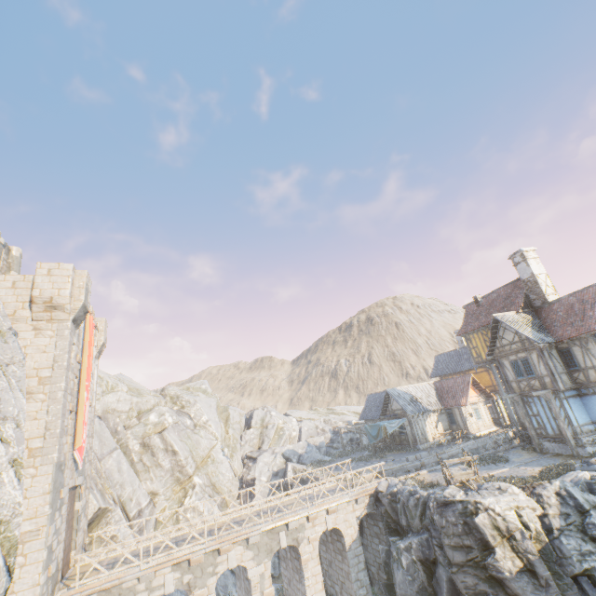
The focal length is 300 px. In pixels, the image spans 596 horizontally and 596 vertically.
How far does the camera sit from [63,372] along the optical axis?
1419 cm

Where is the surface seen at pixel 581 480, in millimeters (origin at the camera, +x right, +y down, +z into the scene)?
(13694, 8792, 14391)

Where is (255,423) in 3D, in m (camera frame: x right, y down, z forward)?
(-5.84, 17.27, 41.09)

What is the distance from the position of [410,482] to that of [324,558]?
8341 mm

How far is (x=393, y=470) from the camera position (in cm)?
2464

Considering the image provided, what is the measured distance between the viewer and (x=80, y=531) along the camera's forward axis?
17.2 meters

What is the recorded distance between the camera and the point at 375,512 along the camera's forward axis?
1991cm

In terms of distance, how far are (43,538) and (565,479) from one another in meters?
23.8

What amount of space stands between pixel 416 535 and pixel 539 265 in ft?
71.5

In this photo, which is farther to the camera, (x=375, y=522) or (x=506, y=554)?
(x=375, y=522)

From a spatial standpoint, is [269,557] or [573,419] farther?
[573,419]

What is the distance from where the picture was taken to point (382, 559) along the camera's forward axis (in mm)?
19609

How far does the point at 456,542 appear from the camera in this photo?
565 inches

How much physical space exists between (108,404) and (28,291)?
18681mm

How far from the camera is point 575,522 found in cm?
1273

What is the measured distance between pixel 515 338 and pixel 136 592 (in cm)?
2753

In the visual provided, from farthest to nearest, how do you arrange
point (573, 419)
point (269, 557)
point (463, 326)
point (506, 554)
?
1. point (463, 326)
2. point (573, 419)
3. point (269, 557)
4. point (506, 554)

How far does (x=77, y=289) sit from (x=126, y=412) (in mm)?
20189

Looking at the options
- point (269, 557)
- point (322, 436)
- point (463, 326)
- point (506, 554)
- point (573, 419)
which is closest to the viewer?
point (506, 554)

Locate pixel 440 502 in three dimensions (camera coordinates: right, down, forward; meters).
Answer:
(7.42, 10.68, 15.57)

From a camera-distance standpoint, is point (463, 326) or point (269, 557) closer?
point (269, 557)

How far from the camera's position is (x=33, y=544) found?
1164 cm

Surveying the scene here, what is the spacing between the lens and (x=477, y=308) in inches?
1150
